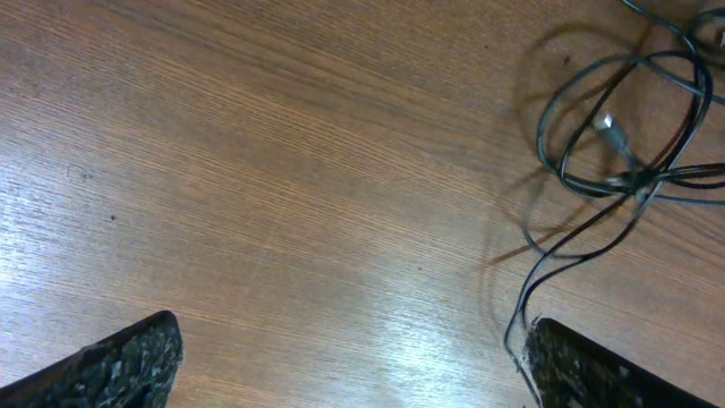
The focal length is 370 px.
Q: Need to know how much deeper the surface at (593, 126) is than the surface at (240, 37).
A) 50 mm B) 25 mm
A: A)
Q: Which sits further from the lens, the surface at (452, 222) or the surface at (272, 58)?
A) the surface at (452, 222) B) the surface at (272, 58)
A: A)
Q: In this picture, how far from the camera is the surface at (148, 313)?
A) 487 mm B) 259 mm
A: B)
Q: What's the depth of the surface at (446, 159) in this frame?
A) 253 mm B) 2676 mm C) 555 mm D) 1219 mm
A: A)
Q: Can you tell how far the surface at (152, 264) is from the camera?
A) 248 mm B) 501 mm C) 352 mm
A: A)
